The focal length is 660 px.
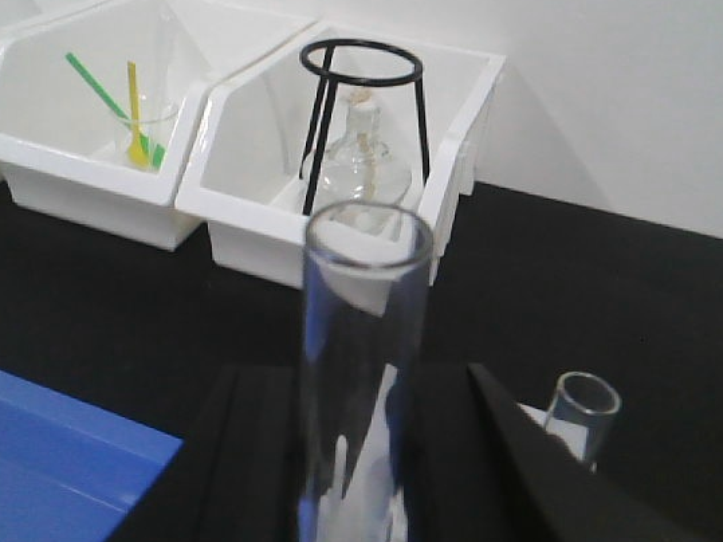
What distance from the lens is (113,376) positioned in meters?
0.357

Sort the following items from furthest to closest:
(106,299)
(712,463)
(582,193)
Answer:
(582,193), (106,299), (712,463)

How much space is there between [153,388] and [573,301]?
0.277 meters

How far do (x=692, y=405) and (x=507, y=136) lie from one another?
0.261m

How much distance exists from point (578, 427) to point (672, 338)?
289 millimetres

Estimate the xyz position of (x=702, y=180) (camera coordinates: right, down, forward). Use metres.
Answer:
(0.267, -0.071, 0.526)

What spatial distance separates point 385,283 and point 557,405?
0.383 ft

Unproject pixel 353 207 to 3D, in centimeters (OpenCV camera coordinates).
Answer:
(-0.1, -1.1, 10.9)

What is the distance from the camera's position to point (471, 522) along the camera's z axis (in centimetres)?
8.2

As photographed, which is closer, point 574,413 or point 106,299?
point 574,413

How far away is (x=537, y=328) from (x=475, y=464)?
350 millimetres

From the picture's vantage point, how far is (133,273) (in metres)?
0.431

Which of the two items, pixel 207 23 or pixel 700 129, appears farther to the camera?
pixel 207 23

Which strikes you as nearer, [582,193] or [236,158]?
[236,158]

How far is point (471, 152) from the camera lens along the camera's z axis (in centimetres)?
53.4

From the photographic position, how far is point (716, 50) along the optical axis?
0.473m

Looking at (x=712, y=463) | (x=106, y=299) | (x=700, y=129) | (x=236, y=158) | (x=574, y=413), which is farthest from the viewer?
(x=700, y=129)

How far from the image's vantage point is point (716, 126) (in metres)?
0.501

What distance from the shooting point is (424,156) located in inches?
18.73

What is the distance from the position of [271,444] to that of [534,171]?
1.682ft

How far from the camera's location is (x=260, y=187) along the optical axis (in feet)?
1.589

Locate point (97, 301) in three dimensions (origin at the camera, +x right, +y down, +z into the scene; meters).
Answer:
(-0.162, 0.018, 0.405)

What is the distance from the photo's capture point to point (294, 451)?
3.56 inches
